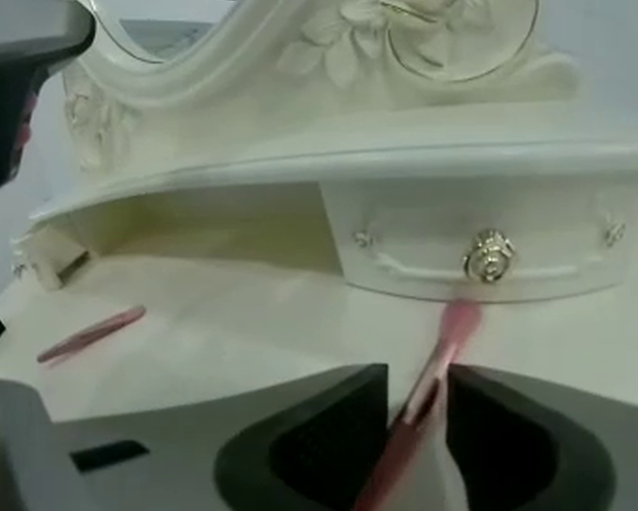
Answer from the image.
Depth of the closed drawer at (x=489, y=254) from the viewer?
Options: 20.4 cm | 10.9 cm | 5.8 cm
10.9 cm
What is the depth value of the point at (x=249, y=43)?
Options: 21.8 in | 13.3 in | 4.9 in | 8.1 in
8.1 in
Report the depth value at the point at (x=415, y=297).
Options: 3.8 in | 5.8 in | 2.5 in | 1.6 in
5.8 in
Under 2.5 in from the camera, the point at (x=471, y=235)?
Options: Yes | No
No
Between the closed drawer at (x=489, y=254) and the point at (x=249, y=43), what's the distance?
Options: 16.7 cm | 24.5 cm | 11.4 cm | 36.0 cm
24.5 cm
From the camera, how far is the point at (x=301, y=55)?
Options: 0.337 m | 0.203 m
0.203 m
